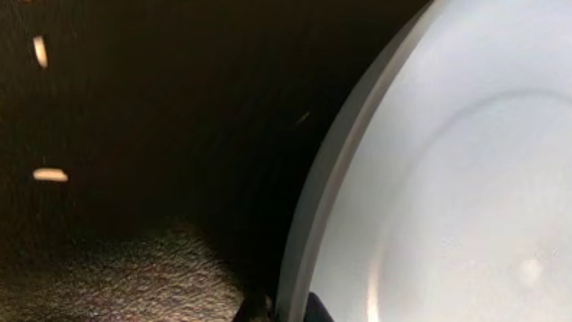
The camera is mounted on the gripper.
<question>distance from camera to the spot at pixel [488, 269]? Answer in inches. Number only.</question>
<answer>5.7</answer>
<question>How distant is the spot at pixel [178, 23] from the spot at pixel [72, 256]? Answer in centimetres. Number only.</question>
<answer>6.5</answer>
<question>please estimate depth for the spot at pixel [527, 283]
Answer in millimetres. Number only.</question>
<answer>151</answer>
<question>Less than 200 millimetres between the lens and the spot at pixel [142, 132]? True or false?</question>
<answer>True</answer>
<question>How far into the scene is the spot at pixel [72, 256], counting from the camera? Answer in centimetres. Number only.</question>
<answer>11.5</answer>
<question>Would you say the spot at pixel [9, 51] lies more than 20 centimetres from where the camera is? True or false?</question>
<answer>False</answer>
